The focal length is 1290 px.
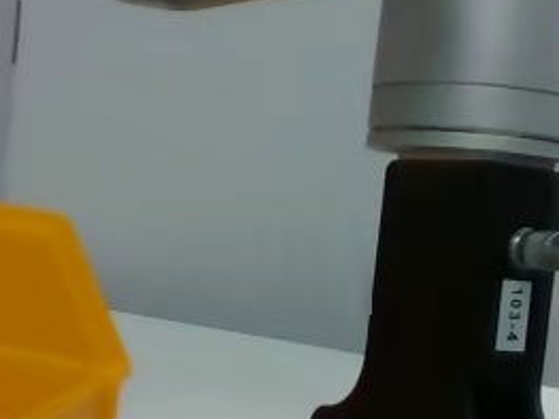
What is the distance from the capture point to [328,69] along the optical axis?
0.898 metres

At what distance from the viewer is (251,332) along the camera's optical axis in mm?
930

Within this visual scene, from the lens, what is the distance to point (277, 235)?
91.8cm

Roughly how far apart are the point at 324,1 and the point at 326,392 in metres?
0.287

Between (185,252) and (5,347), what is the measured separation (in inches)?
15.44

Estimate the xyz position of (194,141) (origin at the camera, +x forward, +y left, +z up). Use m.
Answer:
(0.915, 0.060, 0.048)

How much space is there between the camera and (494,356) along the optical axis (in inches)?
12.02

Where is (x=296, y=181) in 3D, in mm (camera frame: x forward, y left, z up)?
(910, -12, 19)

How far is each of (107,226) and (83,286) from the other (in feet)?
1.326

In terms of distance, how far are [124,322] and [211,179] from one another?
0.127m

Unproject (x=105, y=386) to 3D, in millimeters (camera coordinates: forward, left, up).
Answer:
(516, 70, -71)

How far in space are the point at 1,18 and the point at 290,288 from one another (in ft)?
0.903

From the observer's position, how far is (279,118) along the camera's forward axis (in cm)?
90.5

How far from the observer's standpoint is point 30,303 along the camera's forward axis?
0.534m

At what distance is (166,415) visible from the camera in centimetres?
67.1

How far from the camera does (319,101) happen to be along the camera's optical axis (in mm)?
901

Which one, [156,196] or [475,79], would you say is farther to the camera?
[156,196]

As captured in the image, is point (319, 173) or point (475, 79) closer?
point (475, 79)

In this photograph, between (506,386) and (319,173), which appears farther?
(319,173)

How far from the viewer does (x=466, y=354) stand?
305mm

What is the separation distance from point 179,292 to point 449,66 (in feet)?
2.126
